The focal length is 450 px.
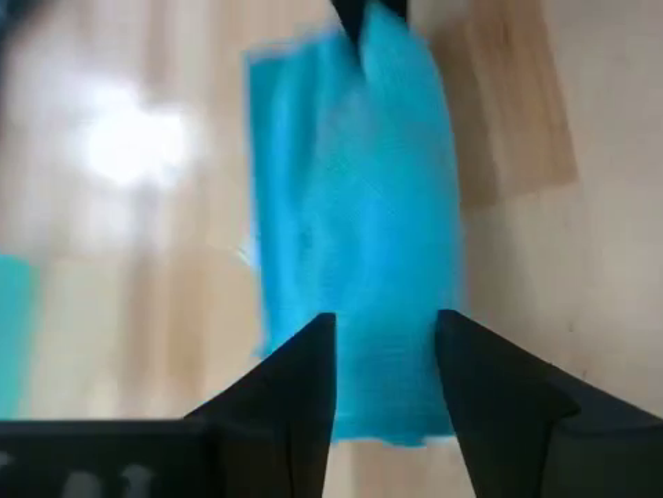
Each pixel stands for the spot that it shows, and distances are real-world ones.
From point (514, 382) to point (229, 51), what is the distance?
25.8cm

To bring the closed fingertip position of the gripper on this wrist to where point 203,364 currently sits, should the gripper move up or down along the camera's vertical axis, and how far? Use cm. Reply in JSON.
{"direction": "down", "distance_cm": 3.8}

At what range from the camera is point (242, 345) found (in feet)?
0.698

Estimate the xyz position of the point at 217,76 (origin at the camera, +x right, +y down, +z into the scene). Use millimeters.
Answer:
(-68, -103, 270)

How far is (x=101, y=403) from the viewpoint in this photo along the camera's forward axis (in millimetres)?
276

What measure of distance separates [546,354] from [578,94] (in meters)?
0.084

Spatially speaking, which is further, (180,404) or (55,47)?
(55,47)

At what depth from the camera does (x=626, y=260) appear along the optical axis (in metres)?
0.126

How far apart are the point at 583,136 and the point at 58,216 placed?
0.378 metres

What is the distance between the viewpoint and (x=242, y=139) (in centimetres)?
24.4

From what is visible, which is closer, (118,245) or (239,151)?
(239,151)

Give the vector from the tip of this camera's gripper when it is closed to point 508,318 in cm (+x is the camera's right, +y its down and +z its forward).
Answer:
(4.4, 0.2, 3.3)

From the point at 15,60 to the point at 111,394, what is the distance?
452mm

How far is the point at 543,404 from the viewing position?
0.199 feet

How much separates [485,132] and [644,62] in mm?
50

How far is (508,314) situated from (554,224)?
32 mm

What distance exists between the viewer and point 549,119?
0.148 m

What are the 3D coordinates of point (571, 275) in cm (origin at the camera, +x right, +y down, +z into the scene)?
(7.3, 0.8, 13.4)

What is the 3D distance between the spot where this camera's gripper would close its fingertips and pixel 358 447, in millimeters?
77

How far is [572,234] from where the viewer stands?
13.6cm

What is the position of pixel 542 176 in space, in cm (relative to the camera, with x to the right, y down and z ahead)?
(6.9, -2.4, 14.5)

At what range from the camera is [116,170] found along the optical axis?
32.1 cm

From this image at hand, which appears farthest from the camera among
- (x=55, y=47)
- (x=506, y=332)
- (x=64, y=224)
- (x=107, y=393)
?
(x=55, y=47)

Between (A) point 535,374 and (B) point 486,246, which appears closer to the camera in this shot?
(A) point 535,374

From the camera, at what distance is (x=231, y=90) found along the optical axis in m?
0.259

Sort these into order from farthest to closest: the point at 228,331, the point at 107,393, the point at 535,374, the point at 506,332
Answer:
the point at 107,393 > the point at 228,331 > the point at 506,332 > the point at 535,374

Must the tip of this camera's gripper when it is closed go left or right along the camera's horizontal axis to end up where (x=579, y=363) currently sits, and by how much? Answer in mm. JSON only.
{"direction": "right", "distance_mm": 60}
